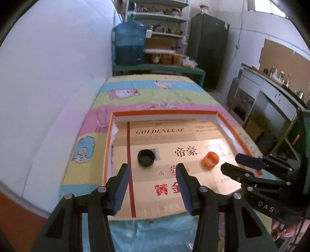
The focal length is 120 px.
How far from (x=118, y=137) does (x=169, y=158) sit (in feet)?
0.381

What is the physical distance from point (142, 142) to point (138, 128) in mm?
50

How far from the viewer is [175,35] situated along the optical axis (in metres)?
1.392

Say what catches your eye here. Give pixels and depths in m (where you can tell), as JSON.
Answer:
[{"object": "white wall", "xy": [48, 77]}, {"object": "cloth-covered table", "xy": [155, 93], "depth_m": 0.434}, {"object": "dark fridge", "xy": [209, 52], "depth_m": 1.479}, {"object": "blue water jug", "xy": [130, 44]}, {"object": "shallow orange-rimmed tray", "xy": [165, 112], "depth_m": 0.293}, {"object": "orange bottle cap", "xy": [211, 159], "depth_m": 0.212}]

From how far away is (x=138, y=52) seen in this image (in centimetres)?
78.1

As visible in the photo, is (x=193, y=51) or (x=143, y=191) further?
(x=193, y=51)

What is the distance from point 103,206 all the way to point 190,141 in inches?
8.76

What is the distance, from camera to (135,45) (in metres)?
0.734

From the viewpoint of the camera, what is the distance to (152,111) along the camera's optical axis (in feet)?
0.938

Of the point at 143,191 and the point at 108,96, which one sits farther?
the point at 108,96

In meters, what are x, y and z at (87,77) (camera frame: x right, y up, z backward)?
(-0.221, 0.193, -0.322)

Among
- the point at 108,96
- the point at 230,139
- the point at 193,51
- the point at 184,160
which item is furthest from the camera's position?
the point at 193,51

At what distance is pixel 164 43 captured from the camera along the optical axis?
2.710 ft

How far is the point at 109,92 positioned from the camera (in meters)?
0.428

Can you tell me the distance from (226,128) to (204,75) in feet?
2.847

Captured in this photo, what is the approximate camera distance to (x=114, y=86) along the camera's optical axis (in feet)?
1.575

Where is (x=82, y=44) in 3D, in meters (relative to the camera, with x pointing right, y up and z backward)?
(-0.213, 0.271, -0.228)

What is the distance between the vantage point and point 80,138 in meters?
0.244
